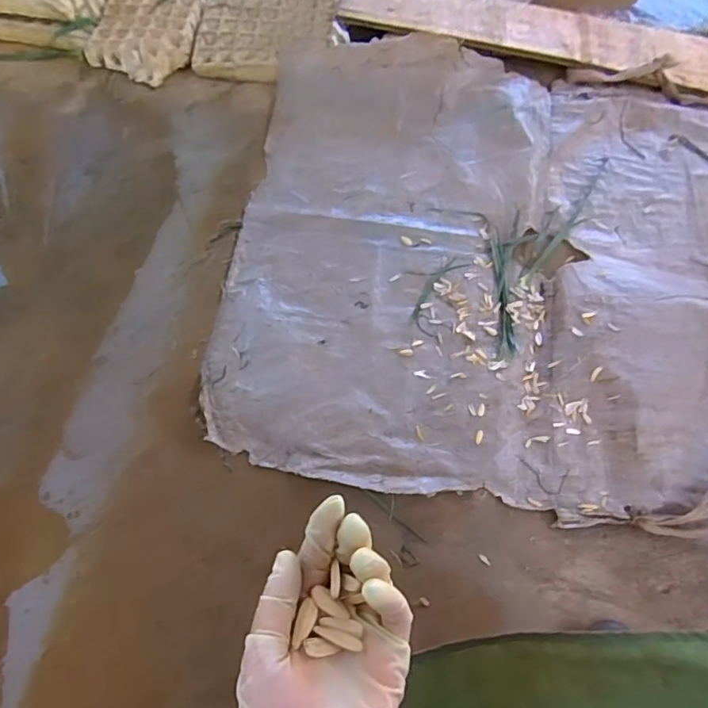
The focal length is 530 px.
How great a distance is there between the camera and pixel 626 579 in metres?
0.70

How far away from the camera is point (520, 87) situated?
1059mm

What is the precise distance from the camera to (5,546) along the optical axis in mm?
753

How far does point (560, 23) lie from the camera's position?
3.763 ft

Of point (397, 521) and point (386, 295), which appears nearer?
point (397, 521)

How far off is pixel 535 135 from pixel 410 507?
2.393ft

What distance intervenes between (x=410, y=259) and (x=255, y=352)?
0.31m

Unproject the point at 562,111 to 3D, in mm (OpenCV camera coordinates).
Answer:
(402, -464, 1073)

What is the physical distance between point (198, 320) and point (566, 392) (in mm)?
581

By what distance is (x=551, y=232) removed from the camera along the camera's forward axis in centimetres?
95.1

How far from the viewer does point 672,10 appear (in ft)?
4.22

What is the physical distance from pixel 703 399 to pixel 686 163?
494 mm

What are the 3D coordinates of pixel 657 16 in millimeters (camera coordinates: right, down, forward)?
(689, -762, 1281)

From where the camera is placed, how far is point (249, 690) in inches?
9.27

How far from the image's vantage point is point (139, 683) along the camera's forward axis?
2.053ft

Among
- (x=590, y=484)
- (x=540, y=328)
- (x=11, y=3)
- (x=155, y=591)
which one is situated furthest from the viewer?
(x=11, y=3)

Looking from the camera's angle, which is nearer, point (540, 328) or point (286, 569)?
point (286, 569)

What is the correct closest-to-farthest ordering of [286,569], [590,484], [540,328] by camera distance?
[286,569] < [590,484] < [540,328]

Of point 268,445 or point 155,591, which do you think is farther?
point 268,445

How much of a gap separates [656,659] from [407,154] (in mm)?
926

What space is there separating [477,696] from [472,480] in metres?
0.42

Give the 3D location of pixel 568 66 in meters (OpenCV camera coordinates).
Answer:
(0.425, -0.564, 1.109)

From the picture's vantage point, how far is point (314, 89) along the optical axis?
1.05m
